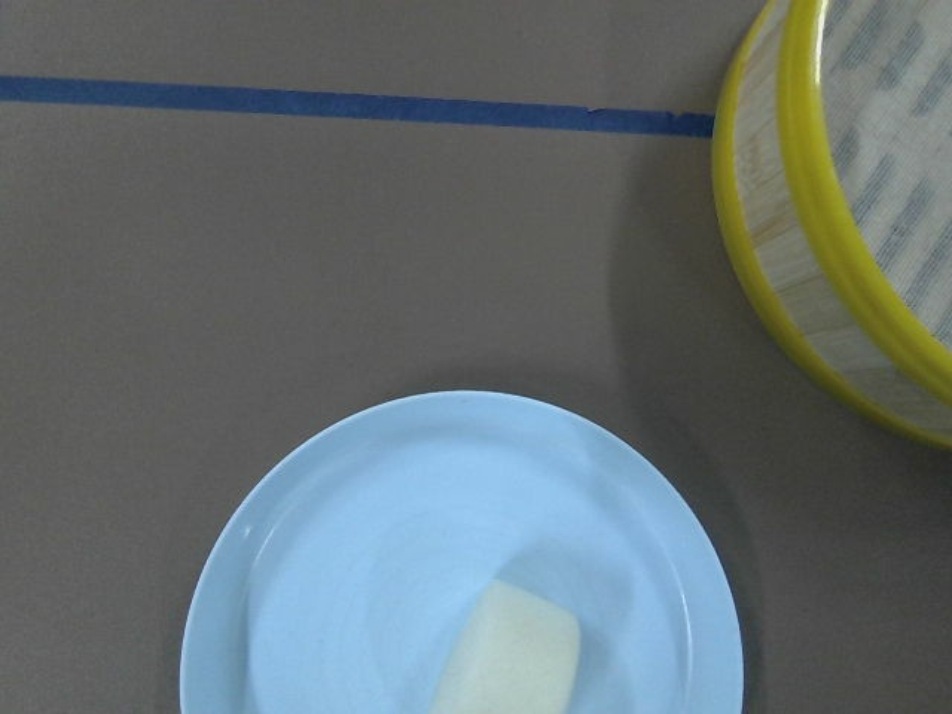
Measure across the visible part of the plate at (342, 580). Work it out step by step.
Real size ≈ 16.6 cm
Edge pixels: (211, 552), (714, 552)
Size in pixels = 714 − 211 = 503 px
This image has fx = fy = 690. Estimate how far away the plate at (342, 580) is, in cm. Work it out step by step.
Depth = focal length × real size ÷ size in pixels = 690 × 16.6 ÷ 503 = 22.8 cm
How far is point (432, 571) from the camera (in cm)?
24.6
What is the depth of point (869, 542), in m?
0.255
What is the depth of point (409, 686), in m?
0.241
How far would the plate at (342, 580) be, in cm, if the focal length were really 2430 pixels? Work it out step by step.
Depth = focal length × real size ÷ size in pixels = 2430 × 16.6 ÷ 503 = 80.2 cm
